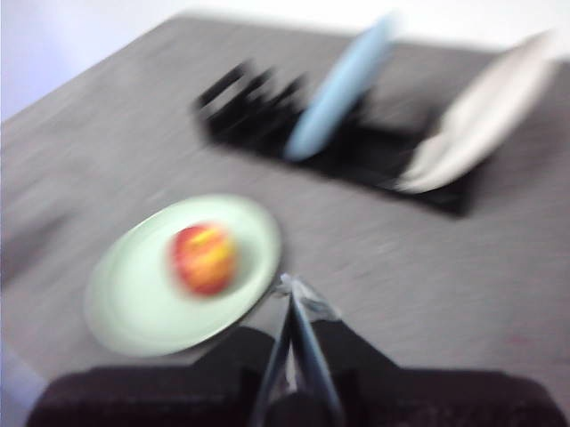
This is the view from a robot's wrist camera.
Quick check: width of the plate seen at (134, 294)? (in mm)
About 239 mm.
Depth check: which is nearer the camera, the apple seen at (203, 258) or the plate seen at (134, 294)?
The apple, I think.
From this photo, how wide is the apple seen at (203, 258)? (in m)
Approximately 0.067 m.
